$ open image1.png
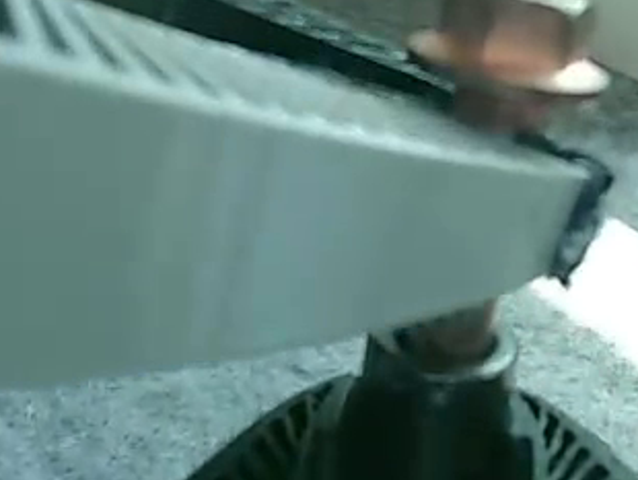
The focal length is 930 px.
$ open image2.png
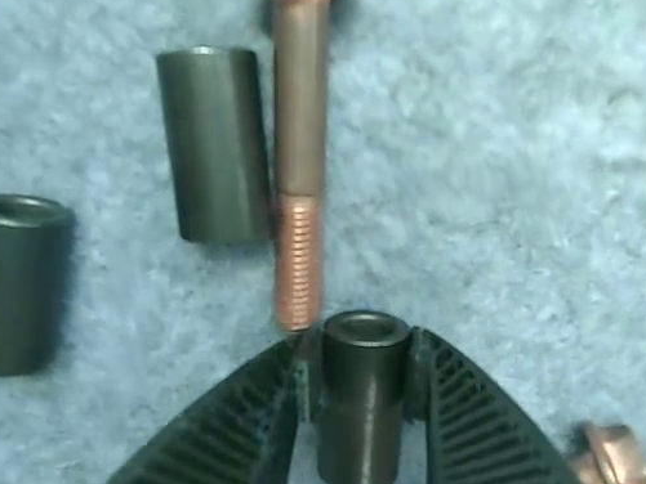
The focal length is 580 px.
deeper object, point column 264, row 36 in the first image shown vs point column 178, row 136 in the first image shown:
point column 264, row 36 in the first image shown
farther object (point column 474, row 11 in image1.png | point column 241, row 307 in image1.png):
point column 474, row 11 in image1.png
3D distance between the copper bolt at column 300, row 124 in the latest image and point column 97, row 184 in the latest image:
4.7cm
